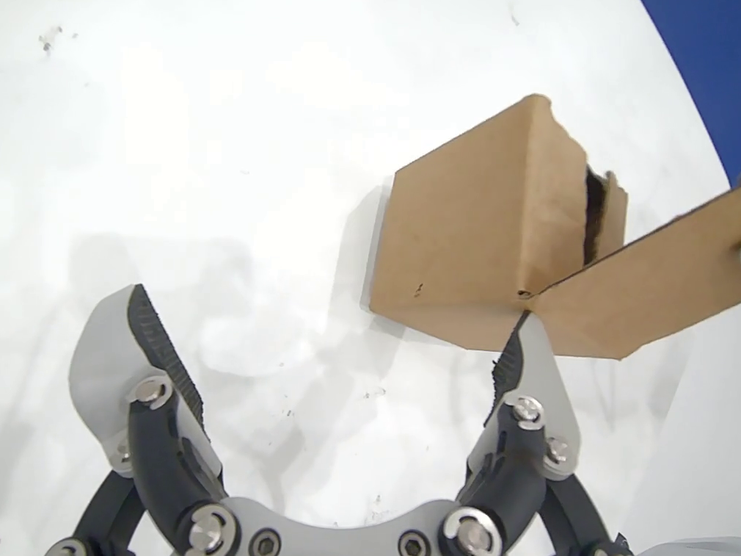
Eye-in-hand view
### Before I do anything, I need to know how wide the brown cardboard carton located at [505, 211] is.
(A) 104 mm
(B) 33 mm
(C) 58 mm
A

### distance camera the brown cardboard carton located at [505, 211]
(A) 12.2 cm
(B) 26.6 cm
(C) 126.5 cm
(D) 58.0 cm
A

